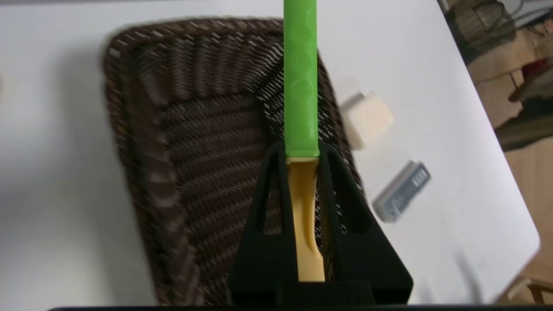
Taking 20 cm as the threshold, is the spot at <227, 47> beyond it from the camera?
Options: Yes | No
Yes
How far back from the lens is the green handle @ <300, 82>?
Options: 11.7 cm | 20.2 cm | 6.8 cm
11.7 cm
In this image, is the spot at <282, 123> over 30 cm away from the camera?
Options: No | Yes
Yes
Which one is less deep in the scene, the spot at <76, 133> or the spot at <472, 211>?
Options: the spot at <472, 211> | the spot at <76, 133>
the spot at <76, 133>
Depth reading at the spot at <87, 191>?
Options: 14.4 cm | 7.5 cm | 27.4 cm | 3.9 cm
27.4 cm
the camera and the spot at <407, 281> less than 3.7 cm apart?
Options: No | Yes
No
